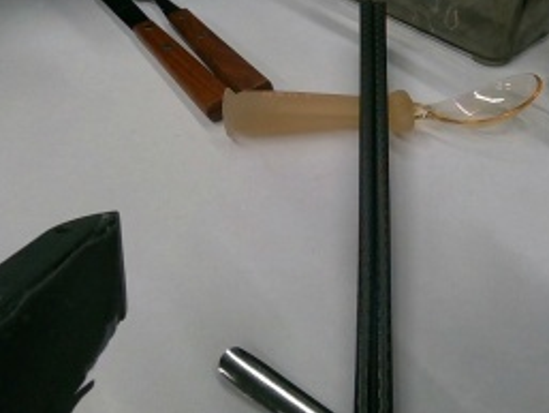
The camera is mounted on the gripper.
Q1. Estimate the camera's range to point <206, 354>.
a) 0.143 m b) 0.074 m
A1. a

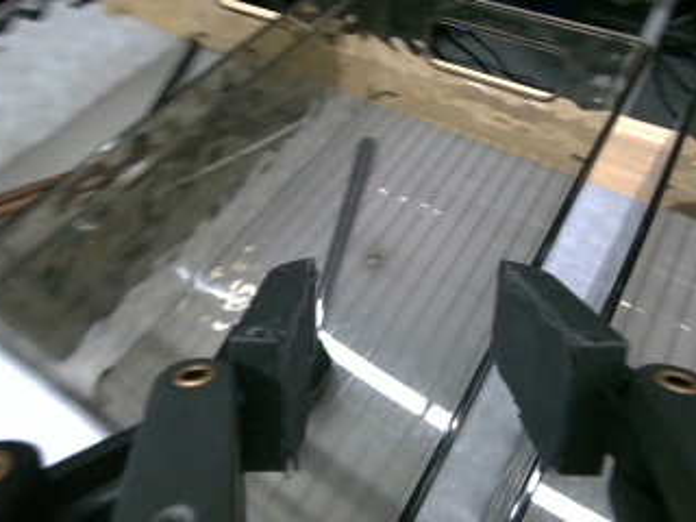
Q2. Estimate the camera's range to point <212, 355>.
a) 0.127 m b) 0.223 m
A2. b

